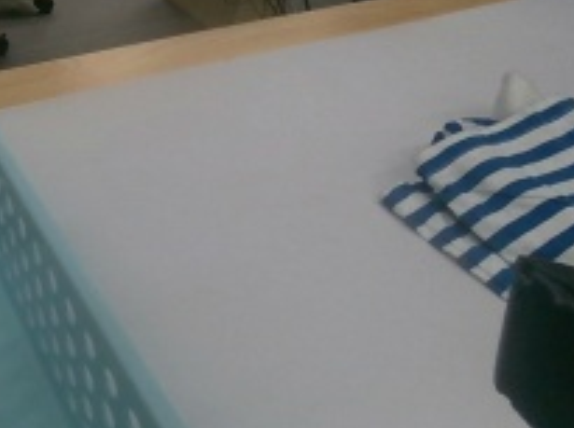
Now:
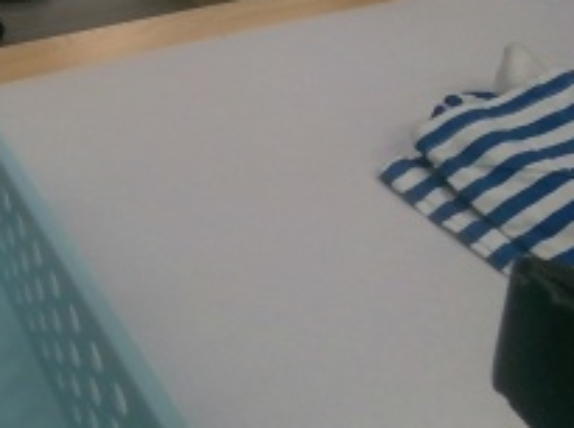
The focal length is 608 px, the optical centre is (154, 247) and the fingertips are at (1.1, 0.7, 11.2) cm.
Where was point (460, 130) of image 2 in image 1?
[460, 155]
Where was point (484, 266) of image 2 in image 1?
[483, 290]
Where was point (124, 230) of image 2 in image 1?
[130, 251]
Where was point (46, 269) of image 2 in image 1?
[61, 294]
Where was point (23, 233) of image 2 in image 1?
[38, 260]
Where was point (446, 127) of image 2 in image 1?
[447, 153]
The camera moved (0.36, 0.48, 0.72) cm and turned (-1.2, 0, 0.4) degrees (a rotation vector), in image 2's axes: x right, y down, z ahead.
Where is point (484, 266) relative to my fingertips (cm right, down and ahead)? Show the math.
Same point in image 1: (483, 290)
Lens distortion: small
Corrected for the turn = (483, 290) rotated by (1.2, 0, -0.4) degrees = (483, 275)
Disparity in y = 275 − 266 = 9 px, too small to triangulate
Estimated depth ≈ 28.5 cm
Right of the camera = (x − centre x) × depth ÷ focal length = (484 − 154) × 28.5 ÷ 608 = 15.5 cm
Down from the camera = (y − centre y) × depth ÷ focal length = (266 − 247) × 28.5 ÷ 608 = 0.9 cm
Offset = (right, down, depth) − fingertips = (15.5, 0.9, 28.5) − (1.1, 0.7, 11.2) = (14.4, 0.2, 17.3) cm
Would closing now pinch that exact spot? no
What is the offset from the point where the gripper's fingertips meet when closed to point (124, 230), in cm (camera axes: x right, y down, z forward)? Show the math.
Same point in image 1: (130, 251)
Lens distortion: small
Corrected for the turn = (130, 251) rotated by (1.2, 0, -0.4) degrees = (130, 238)
Disparity in y = 238 − 230 = 8 px, too small to triangulate
Estimated depth ≈ 29.9 cm
Right of the camera = (x − centre x) × depth ÷ focal length = (124 − 154) × 29.9 ÷ 608 = -1.5 cm
Down from the camera = (y − centre y) × depth ÷ focal length = (230 − 247) × 29.9 ÷ 608 = -0.8 cm
Offset = (right, down, depth) − fingertips = (-1.5, -0.8, 29.9) − (1.1, 0.7, 11.2) = (-2.6, -1.5, 18.7) cm
Would closing now pinch that exact spot? no
